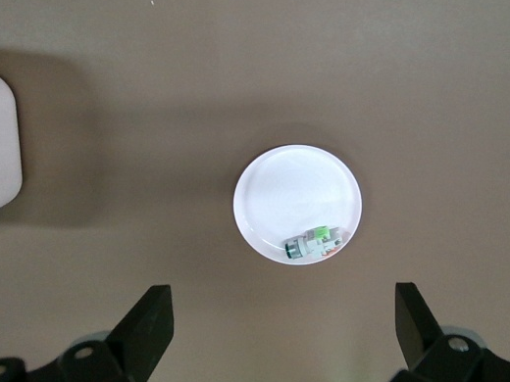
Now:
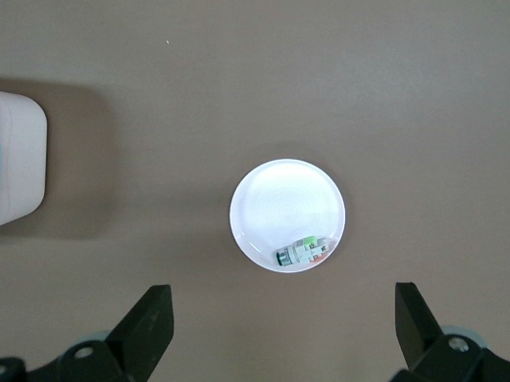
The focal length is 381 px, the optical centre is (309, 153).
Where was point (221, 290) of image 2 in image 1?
[225, 280]
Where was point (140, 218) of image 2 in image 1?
[133, 206]
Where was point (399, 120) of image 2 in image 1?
[427, 101]
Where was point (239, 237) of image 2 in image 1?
[244, 228]
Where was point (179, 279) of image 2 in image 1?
[181, 272]
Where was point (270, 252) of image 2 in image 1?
[278, 242]
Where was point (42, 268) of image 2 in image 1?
[30, 258]
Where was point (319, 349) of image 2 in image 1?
[329, 336]
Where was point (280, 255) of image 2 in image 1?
[289, 247]
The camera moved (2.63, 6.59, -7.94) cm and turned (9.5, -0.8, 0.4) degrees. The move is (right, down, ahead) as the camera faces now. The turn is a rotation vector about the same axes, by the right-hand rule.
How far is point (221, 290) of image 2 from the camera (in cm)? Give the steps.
In image 1: (225, 280)
Lens distortion: small
With the camera's turn undone = (225, 280) rotated by (-9.5, 0.8, -0.4) degrees = (226, 355)
Disparity in y = 355 - 290 = 65 px
Pixels from centre = 355 - 153 = 202 px
Depth = (focal length × move down - pixels from centre × move ahead) / disparity = (381 × 6.59 - 202 × (-7.94)) / 65 = (2510.79 - (-1603.88)) / 65 = 4114.67 / 65 = 63.3 cm
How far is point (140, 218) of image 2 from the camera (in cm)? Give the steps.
In image 1: (133, 206)
Lens distortion: small
With the camera's turn undone = (133, 206) rotated by (-9.5, 0.8, -0.4) degrees = (133, 273)
Disparity in y = 273 - 218 = 55 px
Pixels from centre = 273 - 153 = 120 px
Depth = (focal length × move down - pixels from centre × move ahead) / disparity = (381 × 6.59 - 120 × (-7.94)) / 55 = (2510.79 - (-952.8)) / 55 = 3463.59 / 55 = 63.0 cm
